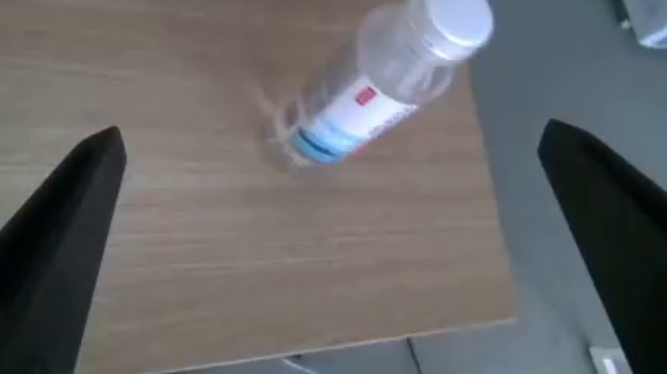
Q: Quick one: is the bottle under 3 inches wide?
A) No B) Yes
A: B)
Q: Let me know the depth of the bottle.
A) 5.8 inches B) 10.6 inches
A: B)
